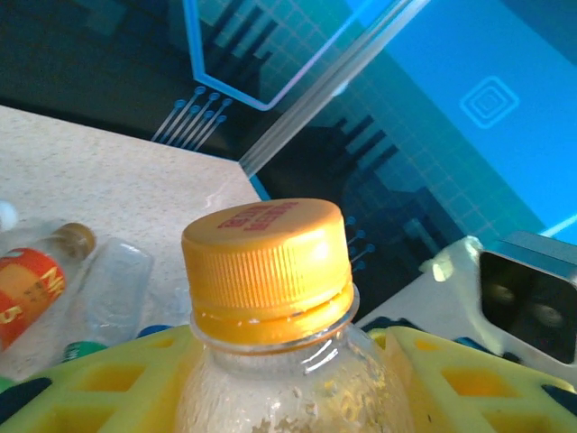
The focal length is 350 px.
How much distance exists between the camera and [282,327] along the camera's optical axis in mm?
67

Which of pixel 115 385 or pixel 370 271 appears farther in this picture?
pixel 370 271

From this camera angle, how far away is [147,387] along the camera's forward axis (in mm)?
62

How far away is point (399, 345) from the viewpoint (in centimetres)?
7.7

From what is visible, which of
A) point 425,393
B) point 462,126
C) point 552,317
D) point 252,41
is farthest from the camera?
point 462,126

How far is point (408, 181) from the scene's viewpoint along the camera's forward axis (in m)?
0.711

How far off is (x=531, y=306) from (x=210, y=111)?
64.6 cm

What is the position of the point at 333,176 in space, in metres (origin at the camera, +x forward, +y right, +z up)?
(0.798, 0.101, 0.090)

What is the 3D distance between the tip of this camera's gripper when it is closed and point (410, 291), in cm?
47.6

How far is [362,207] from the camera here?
0.761 m

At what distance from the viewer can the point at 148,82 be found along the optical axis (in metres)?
0.551

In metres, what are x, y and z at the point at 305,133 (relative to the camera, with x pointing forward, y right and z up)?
(0.833, 0.040, 0.194)

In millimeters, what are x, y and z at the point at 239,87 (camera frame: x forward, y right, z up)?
(672, -94, 245)

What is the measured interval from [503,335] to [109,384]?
159mm

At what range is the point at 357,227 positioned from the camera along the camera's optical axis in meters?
0.767

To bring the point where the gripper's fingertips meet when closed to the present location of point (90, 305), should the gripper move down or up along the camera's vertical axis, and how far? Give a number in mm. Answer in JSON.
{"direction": "down", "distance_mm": 48}

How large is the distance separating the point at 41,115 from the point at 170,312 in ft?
1.088

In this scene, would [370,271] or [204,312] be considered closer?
[204,312]

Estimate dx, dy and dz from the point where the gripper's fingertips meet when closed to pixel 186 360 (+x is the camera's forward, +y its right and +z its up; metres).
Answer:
(-0.016, -0.024, 0.002)

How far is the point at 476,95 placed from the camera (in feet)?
2.123

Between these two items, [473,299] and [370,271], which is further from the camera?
[370,271]

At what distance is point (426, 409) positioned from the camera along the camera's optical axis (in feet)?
0.198

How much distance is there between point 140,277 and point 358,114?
1.906 feet

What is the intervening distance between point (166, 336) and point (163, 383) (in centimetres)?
1.8

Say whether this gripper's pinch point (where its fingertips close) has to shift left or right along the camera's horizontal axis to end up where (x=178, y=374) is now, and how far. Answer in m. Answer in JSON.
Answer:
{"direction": "left", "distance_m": 0.025}

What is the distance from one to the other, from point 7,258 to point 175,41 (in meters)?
0.381

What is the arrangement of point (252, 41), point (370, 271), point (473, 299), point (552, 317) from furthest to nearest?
point (370, 271)
point (252, 41)
point (473, 299)
point (552, 317)
